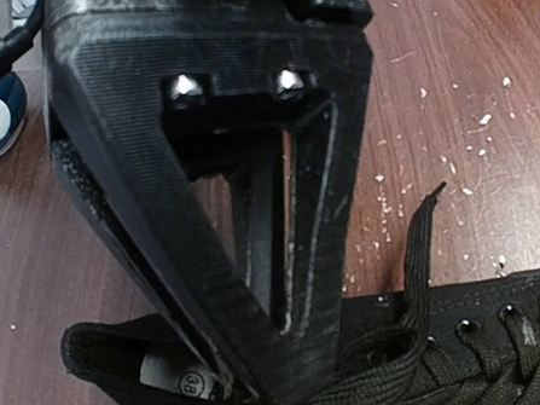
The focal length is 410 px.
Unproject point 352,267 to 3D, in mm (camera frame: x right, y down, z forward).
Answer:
(40, 32, 193)

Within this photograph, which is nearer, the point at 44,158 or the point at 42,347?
the point at 42,347

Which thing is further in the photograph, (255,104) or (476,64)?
(476,64)

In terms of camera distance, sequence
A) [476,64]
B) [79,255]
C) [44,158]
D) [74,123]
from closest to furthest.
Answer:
[74,123]
[476,64]
[79,255]
[44,158]

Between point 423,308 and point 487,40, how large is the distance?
0.633 feet

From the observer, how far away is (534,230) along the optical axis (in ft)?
0.552

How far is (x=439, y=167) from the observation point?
200 millimetres

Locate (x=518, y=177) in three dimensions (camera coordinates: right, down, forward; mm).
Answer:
(128, -12, 182)

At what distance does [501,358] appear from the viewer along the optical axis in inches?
4.41

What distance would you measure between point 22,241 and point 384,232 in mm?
268

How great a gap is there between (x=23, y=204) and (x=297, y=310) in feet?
1.009

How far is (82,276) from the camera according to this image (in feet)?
0.802

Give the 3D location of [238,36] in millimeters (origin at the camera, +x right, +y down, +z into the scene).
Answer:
(-6, -29, 67)

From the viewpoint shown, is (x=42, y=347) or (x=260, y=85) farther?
(x=42, y=347)

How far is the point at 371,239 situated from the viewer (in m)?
0.196

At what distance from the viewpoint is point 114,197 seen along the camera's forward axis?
6.6 centimetres

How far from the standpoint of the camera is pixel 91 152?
6.2 cm

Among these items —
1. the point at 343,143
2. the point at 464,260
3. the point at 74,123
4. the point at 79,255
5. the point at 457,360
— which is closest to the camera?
the point at 74,123

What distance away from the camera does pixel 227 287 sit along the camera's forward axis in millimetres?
68

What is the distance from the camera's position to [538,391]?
10.3 centimetres

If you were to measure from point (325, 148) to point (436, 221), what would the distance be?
0.129 m

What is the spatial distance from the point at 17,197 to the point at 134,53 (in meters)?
0.322

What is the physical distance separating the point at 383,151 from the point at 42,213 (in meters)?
0.254
